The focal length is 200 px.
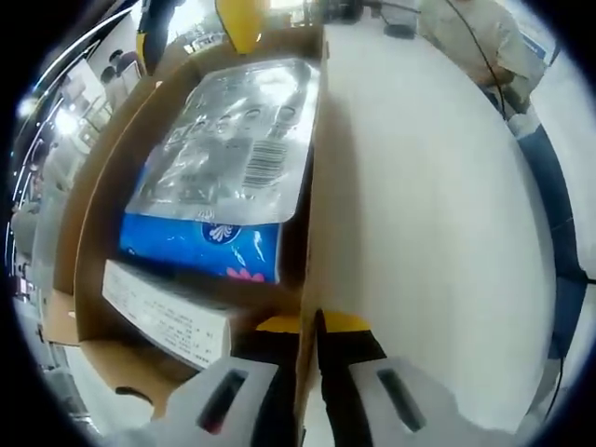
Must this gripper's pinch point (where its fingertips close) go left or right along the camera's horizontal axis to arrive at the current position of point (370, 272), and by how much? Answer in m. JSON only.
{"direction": "right", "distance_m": 0.042}

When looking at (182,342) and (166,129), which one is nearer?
(182,342)

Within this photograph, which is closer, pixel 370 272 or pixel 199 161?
pixel 199 161

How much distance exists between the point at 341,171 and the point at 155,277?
0.150 m

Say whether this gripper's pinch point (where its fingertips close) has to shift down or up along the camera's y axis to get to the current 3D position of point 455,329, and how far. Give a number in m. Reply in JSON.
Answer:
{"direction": "down", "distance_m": 0.024}

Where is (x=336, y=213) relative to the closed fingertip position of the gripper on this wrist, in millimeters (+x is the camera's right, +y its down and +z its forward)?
(22, -59, 10)

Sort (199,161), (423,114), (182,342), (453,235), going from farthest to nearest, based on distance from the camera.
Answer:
(423,114), (453,235), (199,161), (182,342)

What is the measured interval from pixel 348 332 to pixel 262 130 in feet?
0.362

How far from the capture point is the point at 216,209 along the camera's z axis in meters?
0.082

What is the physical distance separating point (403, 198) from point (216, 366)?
0.148m

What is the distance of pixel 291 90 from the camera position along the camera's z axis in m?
0.110

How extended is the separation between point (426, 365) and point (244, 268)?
0.136 meters

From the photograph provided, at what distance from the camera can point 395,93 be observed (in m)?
0.173

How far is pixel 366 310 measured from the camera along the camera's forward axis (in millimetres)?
113

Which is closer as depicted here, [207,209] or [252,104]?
[207,209]

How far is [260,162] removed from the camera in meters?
0.088

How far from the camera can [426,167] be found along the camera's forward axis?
0.139 m

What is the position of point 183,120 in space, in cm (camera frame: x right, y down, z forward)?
(-9.9, -8.4, 11.7)

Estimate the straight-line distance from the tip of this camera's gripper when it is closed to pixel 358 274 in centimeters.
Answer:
4.0

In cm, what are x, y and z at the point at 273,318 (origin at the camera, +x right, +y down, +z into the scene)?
(-1.8, 4.7, 9.1)

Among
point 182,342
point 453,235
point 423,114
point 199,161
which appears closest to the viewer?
point 182,342

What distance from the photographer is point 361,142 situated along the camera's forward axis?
15.2cm

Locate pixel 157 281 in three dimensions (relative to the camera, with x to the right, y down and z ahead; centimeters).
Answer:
(-8.7, 3.2, 8.6)

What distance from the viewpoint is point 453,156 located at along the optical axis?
0.140 m

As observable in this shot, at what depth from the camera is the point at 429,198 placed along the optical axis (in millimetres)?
130

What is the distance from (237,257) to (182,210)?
0.039m

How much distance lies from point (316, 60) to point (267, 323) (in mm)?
193
